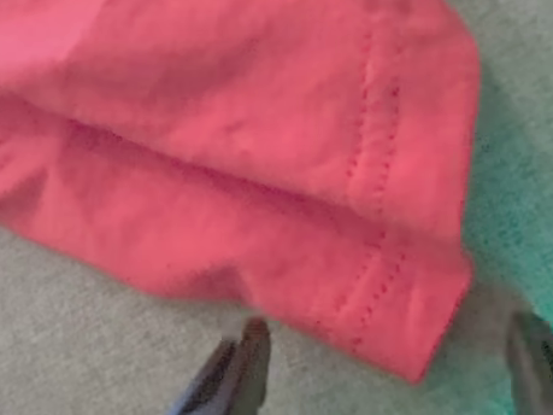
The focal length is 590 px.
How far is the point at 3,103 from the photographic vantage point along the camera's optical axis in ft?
0.53

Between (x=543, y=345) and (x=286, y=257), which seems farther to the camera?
(x=286, y=257)

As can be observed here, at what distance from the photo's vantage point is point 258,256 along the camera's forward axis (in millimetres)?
115

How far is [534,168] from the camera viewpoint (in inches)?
4.00

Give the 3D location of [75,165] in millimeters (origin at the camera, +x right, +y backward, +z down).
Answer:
(-44, -145, -9)

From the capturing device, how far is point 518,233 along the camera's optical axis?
0.10 metres

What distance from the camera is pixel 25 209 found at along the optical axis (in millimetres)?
153

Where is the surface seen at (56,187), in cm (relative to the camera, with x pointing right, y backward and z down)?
(-4.9, -14.6, -0.4)

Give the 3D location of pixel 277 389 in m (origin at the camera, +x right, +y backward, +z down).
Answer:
(0.000, -0.114, 0.035)

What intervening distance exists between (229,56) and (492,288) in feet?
0.21

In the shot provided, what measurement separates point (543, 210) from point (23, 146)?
0.12m

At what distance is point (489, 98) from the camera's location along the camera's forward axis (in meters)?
0.11

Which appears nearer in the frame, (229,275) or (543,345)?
(543,345)

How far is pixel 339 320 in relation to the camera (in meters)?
0.10

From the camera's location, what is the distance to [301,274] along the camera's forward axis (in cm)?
11.1

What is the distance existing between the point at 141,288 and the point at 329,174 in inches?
2.07

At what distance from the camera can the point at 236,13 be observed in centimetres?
11.9

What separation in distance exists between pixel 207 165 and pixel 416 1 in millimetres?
49

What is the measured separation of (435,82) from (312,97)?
22 millimetres
